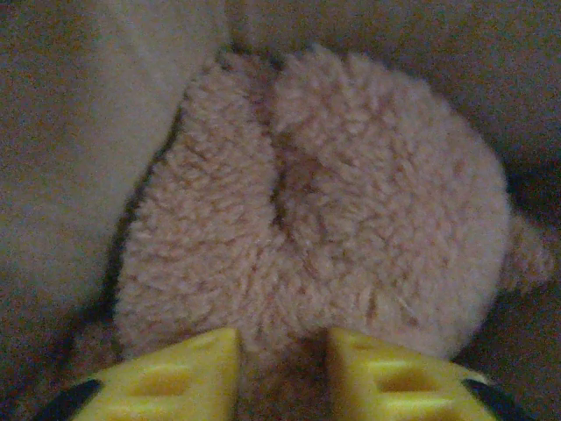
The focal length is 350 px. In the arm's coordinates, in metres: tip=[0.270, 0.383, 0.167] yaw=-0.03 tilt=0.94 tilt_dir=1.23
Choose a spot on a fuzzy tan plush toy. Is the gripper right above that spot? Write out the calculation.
Fuzzy tan plush toy: pixel (350, 220)
Spot straight below the gripper: (283, 344)
Error right in the image ≈ 0.011 m
Error up in the image ≈ 0.030 m
Image right, in the arm's axes = (cos(yaw), sin(yaw)) = (cos(-0.03), sin(-0.03)) = (1.000, -0.030)
Image up, in the arm's axes = (-sin(yaw), cos(yaw)) = (0.030, 1.000)
Move = error right × image right + error up × image up = 0.011 × (1.000, -0.030) + 0.030 × (0.030, 1.000) = (0.012, 0.030) m
Goal = tip + move = (0.270, 0.383) + (0.012, 0.030) = (0.282, 0.413) m
Length of the move = √(0.012² + 0.030²) = 0.032 m
Lined up (within 0.02 m)? 0.032 ≥ 0.02, so no
